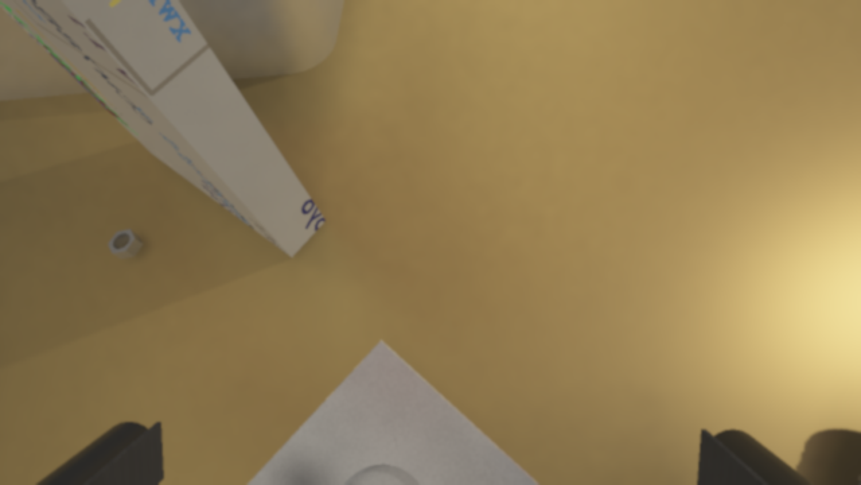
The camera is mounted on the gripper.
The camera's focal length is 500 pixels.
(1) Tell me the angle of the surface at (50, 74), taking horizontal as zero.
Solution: 90°
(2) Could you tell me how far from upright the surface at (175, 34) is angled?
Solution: 0°
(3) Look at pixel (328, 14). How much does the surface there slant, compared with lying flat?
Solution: 90°
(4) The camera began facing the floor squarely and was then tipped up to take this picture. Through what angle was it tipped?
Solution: 30°
